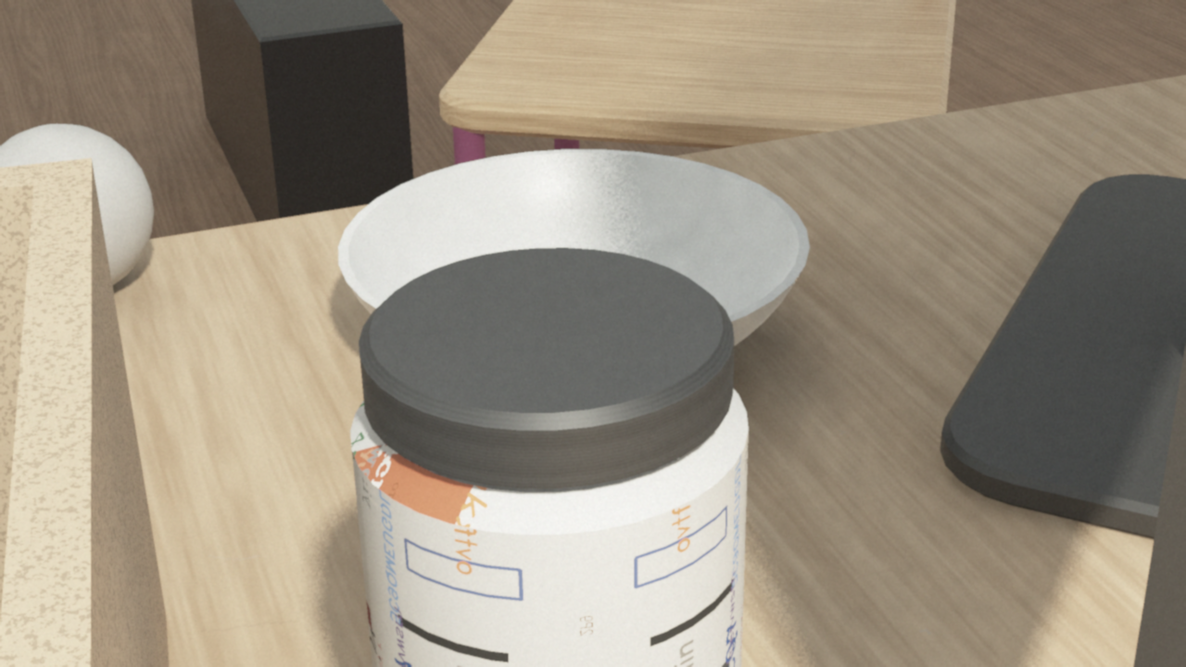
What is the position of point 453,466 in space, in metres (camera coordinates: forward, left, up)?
(0.286, 0.023, -0.022)

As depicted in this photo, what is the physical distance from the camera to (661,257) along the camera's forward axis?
1.896ft

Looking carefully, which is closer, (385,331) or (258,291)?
(385,331)

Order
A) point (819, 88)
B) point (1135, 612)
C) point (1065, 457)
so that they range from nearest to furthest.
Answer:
point (1135, 612) → point (1065, 457) → point (819, 88)

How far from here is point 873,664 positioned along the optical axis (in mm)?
407

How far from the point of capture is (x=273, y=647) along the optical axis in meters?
0.417

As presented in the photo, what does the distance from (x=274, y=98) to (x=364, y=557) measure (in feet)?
6.138

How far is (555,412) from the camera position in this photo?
0.280 meters

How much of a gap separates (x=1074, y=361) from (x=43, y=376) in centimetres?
32.0

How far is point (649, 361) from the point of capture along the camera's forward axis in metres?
0.294

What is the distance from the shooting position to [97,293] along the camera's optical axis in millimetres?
333

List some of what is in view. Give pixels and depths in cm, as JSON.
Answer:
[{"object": "jar", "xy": [551, 467], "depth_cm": 28.2}]

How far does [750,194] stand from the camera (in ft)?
1.853

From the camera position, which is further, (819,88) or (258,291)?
(819,88)

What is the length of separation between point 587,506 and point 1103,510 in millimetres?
210

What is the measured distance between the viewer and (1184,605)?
0.231 meters

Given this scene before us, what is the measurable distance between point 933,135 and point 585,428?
17.53 inches

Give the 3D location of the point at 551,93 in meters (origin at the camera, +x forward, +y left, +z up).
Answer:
(1.532, 0.036, 0.209)
